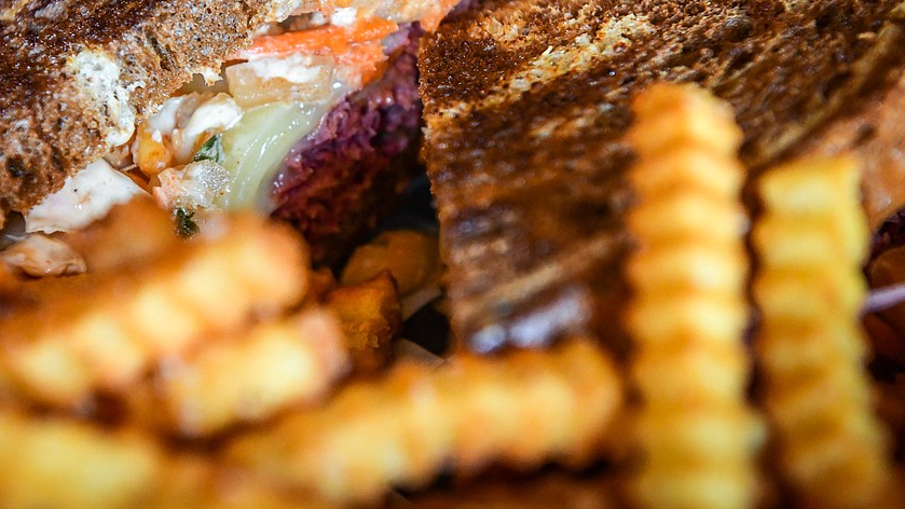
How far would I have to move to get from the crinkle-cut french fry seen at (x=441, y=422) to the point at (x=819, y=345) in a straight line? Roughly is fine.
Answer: 4cm
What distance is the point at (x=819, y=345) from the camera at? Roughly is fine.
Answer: 15cm
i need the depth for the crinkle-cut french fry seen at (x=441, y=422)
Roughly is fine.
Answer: 15cm
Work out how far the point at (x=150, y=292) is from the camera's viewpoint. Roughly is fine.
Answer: 15cm
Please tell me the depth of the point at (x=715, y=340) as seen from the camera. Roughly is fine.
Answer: 15cm
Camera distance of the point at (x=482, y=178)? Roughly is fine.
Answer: 19cm
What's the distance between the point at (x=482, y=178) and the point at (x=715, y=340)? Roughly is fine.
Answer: 5cm
